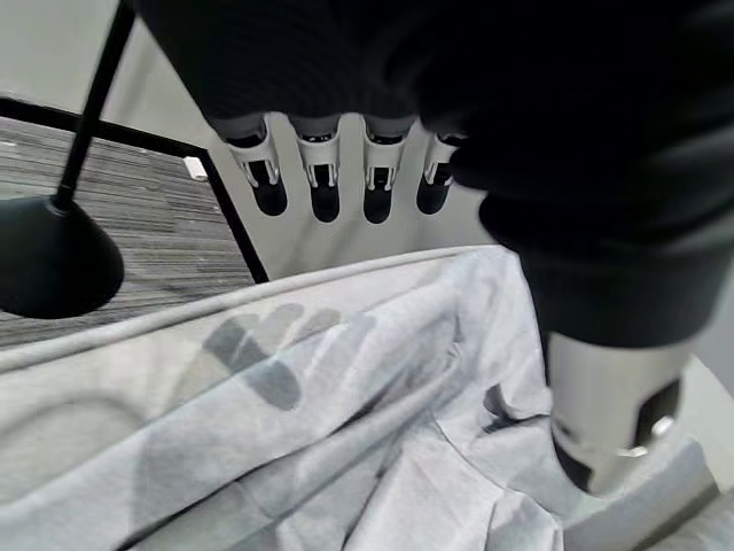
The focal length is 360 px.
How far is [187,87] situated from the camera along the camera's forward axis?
0.081 m

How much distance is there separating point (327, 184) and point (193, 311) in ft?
0.357

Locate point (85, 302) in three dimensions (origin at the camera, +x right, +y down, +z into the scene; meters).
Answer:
(-0.557, 0.017, 0.694)

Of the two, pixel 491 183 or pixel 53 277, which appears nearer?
pixel 491 183

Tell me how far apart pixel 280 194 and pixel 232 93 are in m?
0.096

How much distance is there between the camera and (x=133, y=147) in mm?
987

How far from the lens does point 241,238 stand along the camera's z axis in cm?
108.3

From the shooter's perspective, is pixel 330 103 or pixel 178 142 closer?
pixel 330 103

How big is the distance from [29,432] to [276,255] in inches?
34.16

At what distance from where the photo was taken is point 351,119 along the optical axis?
81.6cm

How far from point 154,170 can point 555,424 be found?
46.28 inches

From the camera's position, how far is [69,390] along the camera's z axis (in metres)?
0.179

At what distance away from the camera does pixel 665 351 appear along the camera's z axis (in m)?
0.070

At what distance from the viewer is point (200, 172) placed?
110.8 centimetres

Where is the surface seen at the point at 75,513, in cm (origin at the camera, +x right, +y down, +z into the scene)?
(-14.7, 10.9, 17.4)

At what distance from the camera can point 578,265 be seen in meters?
0.064

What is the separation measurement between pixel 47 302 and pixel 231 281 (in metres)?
0.400

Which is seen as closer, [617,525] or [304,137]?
[304,137]

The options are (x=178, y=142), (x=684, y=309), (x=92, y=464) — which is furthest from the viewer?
(x=178, y=142)

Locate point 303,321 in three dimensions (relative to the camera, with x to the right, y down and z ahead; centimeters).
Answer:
(-4.7, 1.9, 23.7)

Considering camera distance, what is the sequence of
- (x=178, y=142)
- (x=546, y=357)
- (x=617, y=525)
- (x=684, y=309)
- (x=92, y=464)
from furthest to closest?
(x=178, y=142) > (x=617, y=525) > (x=92, y=464) > (x=546, y=357) > (x=684, y=309)

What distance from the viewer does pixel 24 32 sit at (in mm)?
673

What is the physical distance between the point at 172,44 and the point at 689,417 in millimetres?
577
